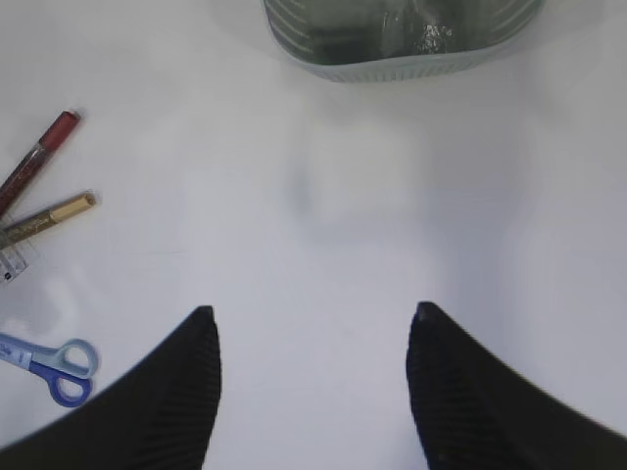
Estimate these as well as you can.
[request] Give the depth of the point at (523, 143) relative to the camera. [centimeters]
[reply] 32.9 centimeters.
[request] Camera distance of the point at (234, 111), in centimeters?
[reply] 36.4 centimeters.
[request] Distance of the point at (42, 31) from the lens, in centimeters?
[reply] 38.9 centimeters.
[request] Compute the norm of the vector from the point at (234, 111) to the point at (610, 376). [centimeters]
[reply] 32.3 centimeters.
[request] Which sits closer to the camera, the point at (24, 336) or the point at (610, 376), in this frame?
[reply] The point at (610, 376).
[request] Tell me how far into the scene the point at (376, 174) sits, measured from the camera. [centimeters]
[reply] 34.8 centimeters.
